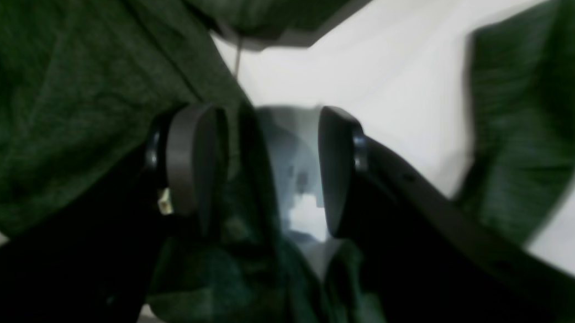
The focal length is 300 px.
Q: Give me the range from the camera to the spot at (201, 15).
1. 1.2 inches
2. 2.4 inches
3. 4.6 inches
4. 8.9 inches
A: 3.
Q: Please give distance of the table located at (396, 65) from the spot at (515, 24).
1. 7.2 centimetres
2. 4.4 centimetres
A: 2.
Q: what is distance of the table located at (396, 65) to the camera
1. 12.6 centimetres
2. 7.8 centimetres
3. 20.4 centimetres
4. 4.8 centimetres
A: 1.
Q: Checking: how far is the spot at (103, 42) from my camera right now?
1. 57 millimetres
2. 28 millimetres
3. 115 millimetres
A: 3.
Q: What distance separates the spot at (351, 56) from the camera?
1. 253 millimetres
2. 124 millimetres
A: 2.
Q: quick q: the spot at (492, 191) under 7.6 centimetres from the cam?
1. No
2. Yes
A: 1.
